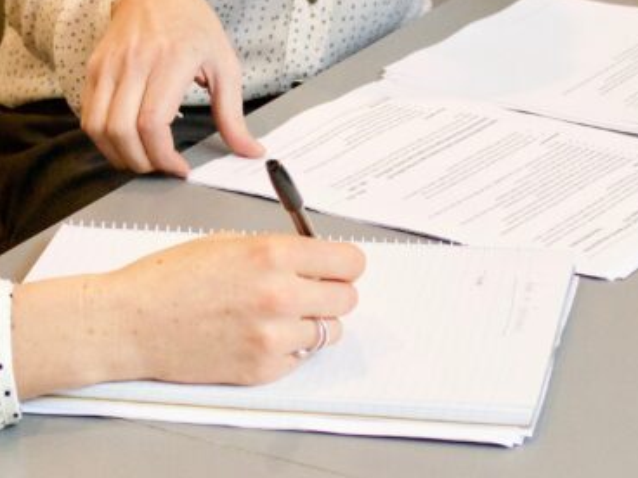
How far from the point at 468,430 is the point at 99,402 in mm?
194

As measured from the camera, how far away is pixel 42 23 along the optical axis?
1.39m

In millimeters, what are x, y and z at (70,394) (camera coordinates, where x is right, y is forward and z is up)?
(-131, 943, -82)

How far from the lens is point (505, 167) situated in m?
1.20

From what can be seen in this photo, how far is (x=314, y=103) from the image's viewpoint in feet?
4.33

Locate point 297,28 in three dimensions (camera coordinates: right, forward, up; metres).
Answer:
(-0.02, 1.54, 0.18)

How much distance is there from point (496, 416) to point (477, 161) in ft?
1.08

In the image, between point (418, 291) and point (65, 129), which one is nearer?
point (418, 291)

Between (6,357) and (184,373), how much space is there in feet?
0.31

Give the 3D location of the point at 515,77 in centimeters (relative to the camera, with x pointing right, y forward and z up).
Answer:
(15, 134, 12)

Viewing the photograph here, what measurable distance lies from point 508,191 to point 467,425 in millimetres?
284

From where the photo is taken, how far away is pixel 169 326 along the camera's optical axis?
94cm

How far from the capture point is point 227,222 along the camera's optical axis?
1.14 meters

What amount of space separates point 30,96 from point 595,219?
57 cm

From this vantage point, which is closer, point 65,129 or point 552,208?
point 552,208

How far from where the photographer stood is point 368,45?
1.57 meters

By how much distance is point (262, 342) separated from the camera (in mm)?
929

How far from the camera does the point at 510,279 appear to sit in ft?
3.41

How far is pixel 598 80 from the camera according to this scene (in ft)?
4.38

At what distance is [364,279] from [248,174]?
19cm
